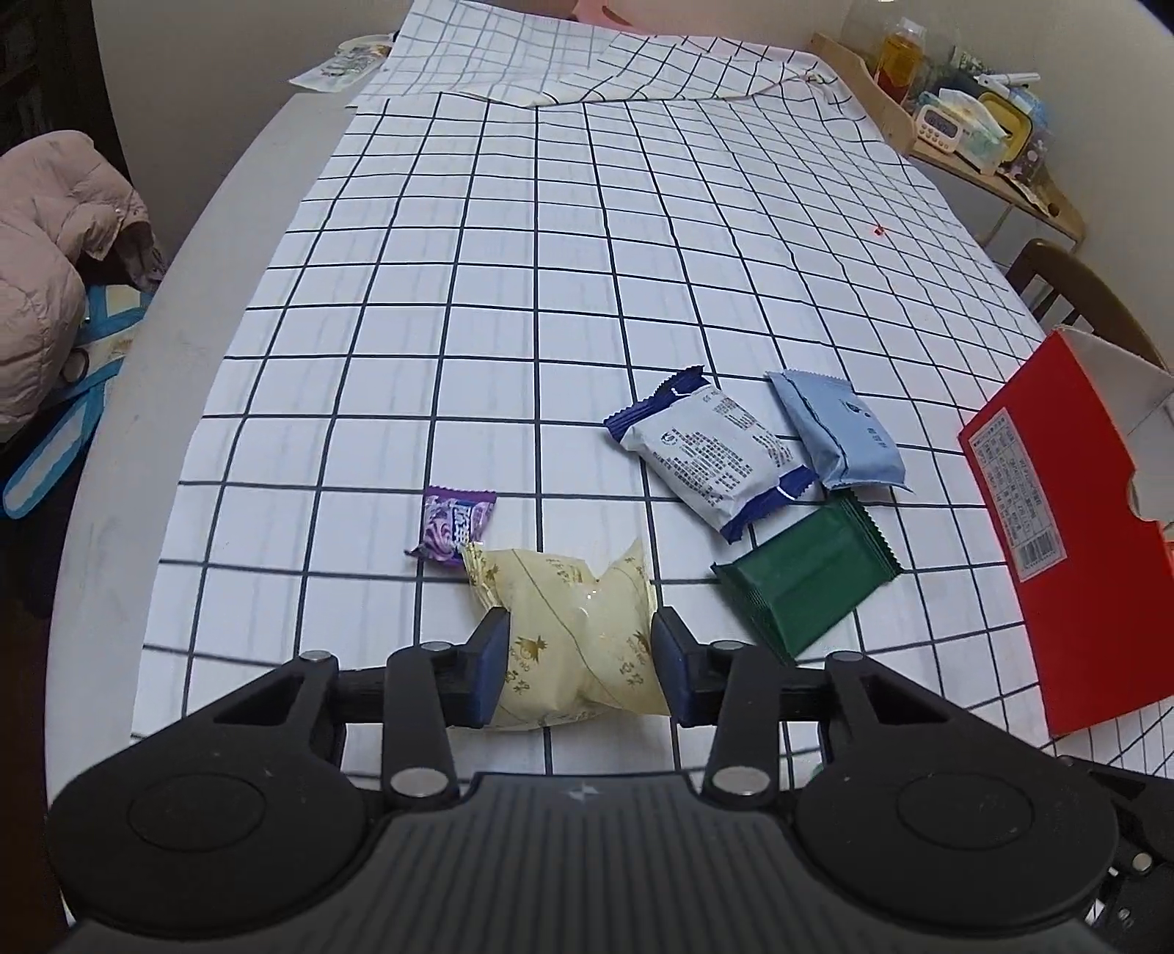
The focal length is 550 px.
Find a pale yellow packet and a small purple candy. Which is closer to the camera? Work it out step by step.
Pale yellow packet: at (580, 660), depth ≈ 14.7 cm
Small purple candy: at (454, 514), depth ≈ 21.6 cm
Comparison: 14.7 < 21.6
Answer: pale yellow packet
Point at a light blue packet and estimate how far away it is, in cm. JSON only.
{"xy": [850, 445], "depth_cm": 24.9}
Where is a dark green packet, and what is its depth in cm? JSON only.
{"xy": [792, 588], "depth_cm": 21.9}
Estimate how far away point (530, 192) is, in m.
0.355
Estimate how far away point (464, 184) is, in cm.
35.0
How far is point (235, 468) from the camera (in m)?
0.216
